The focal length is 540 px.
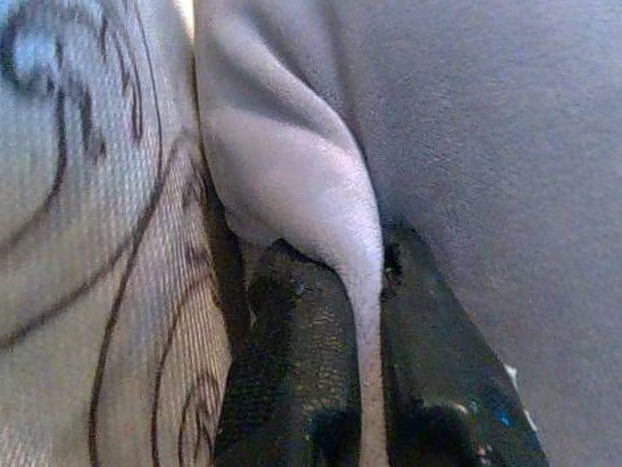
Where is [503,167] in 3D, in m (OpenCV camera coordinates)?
(0.031, -0.011, 0.090)

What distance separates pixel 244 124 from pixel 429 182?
0.036m

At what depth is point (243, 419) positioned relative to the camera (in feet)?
0.201

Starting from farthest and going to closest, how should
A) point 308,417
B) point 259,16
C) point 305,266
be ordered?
point 259,16 → point 305,266 → point 308,417

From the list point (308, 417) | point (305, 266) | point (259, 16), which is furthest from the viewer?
point (259, 16)

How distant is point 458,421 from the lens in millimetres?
61

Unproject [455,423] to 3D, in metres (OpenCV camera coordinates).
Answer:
(0.016, 0.021, 0.061)

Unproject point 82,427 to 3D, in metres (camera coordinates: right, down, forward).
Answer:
(-0.036, 0.031, 0.089)

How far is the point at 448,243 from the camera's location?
0.094 meters

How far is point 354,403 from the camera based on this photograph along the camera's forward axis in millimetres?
65

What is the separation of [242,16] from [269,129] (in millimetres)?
26

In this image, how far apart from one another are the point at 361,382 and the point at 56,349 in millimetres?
46

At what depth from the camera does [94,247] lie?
8.6cm

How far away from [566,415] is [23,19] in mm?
98

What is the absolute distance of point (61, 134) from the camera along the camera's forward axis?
0.079 meters

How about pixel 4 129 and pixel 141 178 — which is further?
pixel 141 178

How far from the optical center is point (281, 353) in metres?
0.067

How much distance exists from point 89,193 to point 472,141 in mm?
62

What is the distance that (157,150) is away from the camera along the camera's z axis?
102 millimetres

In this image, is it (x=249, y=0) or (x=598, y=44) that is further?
(x=249, y=0)

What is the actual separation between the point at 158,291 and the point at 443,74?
0.062 metres

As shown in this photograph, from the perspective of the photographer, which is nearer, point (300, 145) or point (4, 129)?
point (4, 129)

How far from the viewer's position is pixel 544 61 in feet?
0.290
